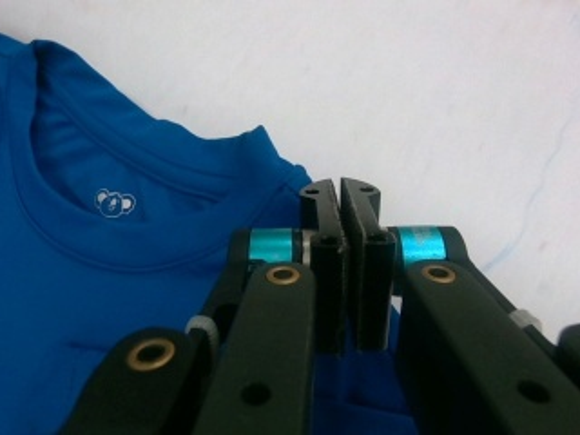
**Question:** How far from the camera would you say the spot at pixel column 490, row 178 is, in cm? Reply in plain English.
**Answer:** Along the camera's viewing axis, the spot at pixel column 490, row 178 is 15 cm out.

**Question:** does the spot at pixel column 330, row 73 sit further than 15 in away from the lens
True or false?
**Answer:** false

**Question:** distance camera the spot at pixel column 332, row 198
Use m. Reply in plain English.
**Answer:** The spot at pixel column 332, row 198 lies at roughly 0.11 m from the camera.

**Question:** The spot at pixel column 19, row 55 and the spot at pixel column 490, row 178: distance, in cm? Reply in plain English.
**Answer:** Taking depth into account, the spot at pixel column 19, row 55 and the spot at pixel column 490, row 178 are 23 cm apart.

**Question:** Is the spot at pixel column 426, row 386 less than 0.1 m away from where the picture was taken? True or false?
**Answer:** true

